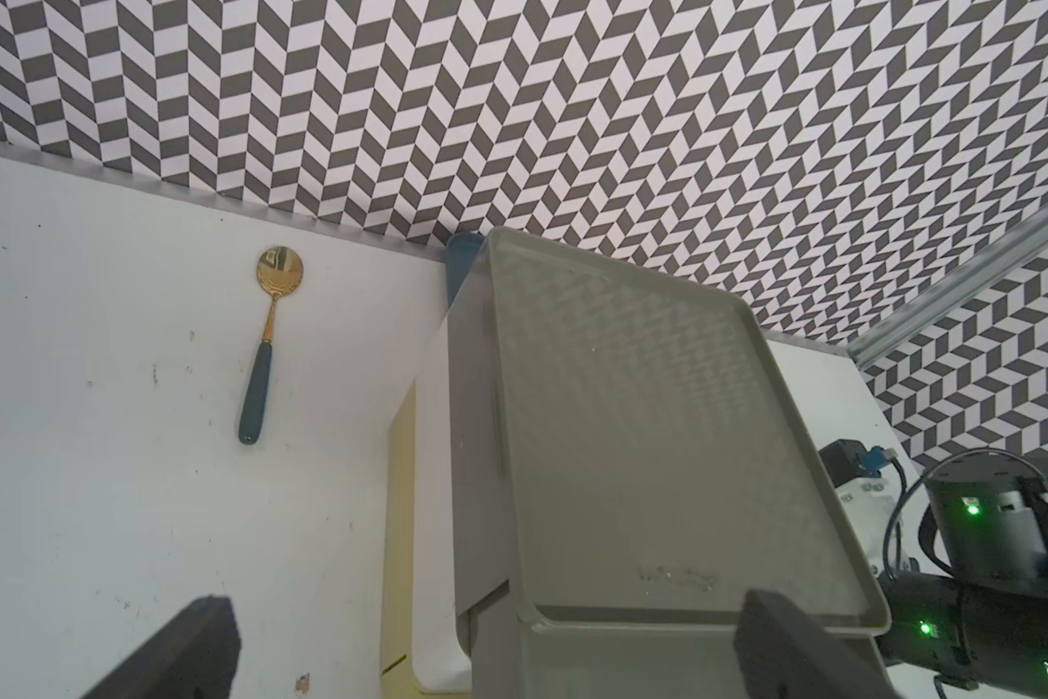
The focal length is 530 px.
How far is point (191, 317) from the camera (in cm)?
45.3
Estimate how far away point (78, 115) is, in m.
0.479
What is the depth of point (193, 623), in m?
0.084
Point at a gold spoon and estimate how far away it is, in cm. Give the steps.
Pixel: (281, 270)
Opposite edges: (262, 428), (282, 247)
Apparent span = sqrt((282 - 262)^2 + (428 - 247)^2) = 182 px
Real span: about 16.5 cm
Depth = focal length * real span / apparent span = 530 * 16.5 / 182 = 48.0 cm
